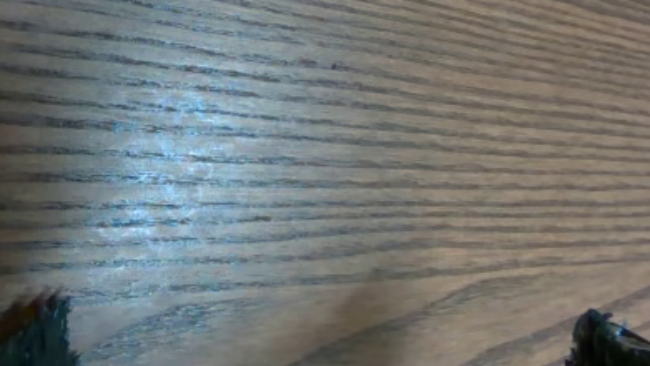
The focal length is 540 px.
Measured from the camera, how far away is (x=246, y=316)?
0.118m

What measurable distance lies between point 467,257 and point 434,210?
0.017 meters

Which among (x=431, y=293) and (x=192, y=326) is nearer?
(x=192, y=326)

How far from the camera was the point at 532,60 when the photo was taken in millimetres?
158

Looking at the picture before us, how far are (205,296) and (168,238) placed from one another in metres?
0.015

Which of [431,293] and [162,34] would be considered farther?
[431,293]

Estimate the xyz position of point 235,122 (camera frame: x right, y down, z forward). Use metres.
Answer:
(-0.019, -0.013, 0.116)

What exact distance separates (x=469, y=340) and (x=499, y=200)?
0.039 metres

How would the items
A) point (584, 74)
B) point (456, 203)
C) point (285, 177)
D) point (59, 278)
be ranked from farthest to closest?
point (584, 74), point (456, 203), point (285, 177), point (59, 278)

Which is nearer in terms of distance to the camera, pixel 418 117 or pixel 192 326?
pixel 192 326

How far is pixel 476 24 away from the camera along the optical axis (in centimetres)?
14.8

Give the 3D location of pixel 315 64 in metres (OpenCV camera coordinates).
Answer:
(-0.002, -0.028, 0.125)

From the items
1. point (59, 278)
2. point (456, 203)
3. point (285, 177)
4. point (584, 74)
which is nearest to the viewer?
point (59, 278)

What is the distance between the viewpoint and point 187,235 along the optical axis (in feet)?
0.367

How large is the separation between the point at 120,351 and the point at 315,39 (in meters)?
0.078

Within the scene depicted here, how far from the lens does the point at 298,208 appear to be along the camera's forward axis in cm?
12.4

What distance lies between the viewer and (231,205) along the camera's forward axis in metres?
0.116

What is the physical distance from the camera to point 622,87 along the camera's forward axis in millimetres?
178

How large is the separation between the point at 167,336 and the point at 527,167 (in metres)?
0.108

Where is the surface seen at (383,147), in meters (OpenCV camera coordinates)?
(0.014, -0.009, 0.134)

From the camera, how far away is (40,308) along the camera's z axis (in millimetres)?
100

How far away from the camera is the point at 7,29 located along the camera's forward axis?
0.096 metres
